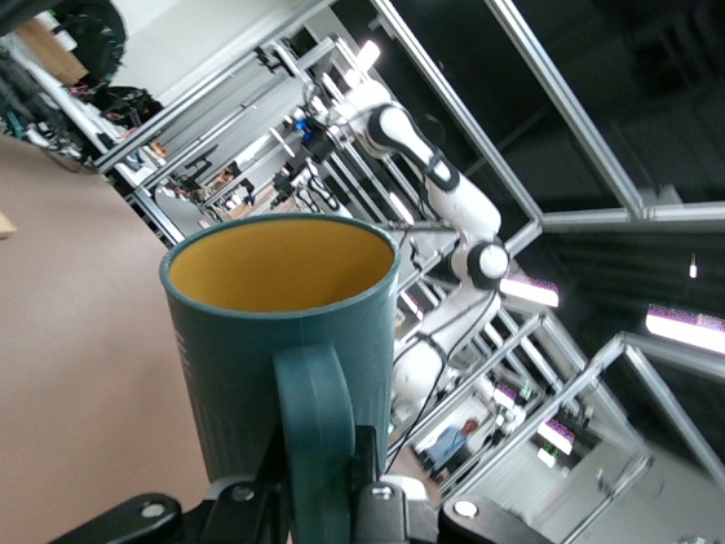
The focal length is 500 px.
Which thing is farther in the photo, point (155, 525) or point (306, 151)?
point (306, 151)

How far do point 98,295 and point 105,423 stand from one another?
1.193 feet

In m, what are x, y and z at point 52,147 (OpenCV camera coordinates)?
(-0.905, -0.362, 1.431)

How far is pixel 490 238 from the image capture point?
127.5 centimetres

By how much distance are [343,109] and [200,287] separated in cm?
107.1

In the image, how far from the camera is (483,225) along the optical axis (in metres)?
1.256

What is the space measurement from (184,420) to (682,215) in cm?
144.8

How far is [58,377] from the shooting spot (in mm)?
605

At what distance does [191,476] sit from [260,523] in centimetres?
70.1

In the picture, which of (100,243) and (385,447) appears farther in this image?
(100,243)

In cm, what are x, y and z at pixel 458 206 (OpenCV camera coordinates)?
(23.3, -16.1, 122.5)

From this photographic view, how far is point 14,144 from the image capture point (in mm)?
1118

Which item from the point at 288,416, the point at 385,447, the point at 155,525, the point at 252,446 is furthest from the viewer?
the point at 385,447

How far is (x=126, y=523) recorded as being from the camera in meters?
0.103

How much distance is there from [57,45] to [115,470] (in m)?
2.732

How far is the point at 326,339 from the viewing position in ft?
0.465

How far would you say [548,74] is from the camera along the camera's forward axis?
1.536m

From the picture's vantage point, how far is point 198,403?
16.5 cm

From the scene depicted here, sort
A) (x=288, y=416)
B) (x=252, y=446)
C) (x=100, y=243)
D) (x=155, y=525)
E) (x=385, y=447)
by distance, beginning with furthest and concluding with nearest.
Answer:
(x=100, y=243) > (x=385, y=447) > (x=252, y=446) > (x=288, y=416) > (x=155, y=525)

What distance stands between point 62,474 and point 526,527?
529 millimetres

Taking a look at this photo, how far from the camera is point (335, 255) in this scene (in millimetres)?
207

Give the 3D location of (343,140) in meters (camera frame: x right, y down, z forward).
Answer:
(-0.047, -0.319, 1.205)

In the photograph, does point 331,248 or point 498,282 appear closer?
point 331,248
